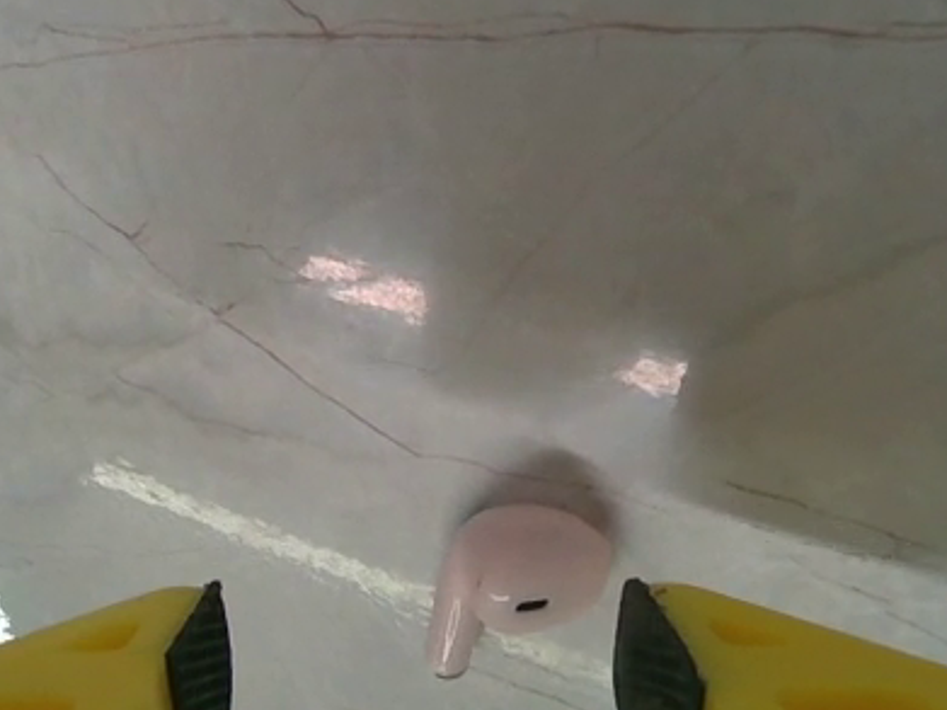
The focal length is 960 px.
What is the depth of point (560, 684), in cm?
12.2
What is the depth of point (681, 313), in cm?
9.7
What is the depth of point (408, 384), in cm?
11.3
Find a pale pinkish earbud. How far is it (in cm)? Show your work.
Position in the image: (526, 568)
Edges: (475, 515), (531, 627)
Size in pixels = sqrt((531 - 475)^2 + (627 - 515)^2) = 125 px
Real size ≈ 1.4 cm
Depth = focal length * real size / size in pixels = 960 * 1.4 / 125 = 10.8 cm
